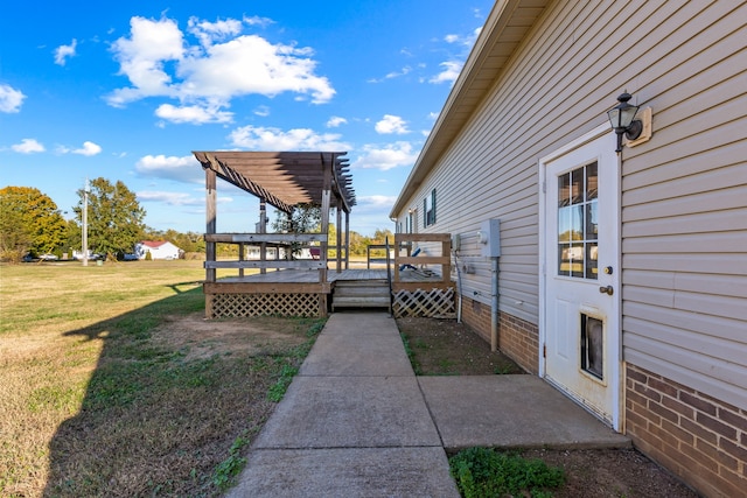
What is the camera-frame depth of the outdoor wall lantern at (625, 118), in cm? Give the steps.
Edges: (626, 91), (617, 152)
Real size across the line of sight ≈ 41.6 cm
Apparent size = sqrt((626 - 617)^2 + (152 - 91)^2) = 62 px
Focal length ≈ 360 px
Distance = focal length * real size / apparent size = 360 * 41.6 / 62 = 241.5 cm
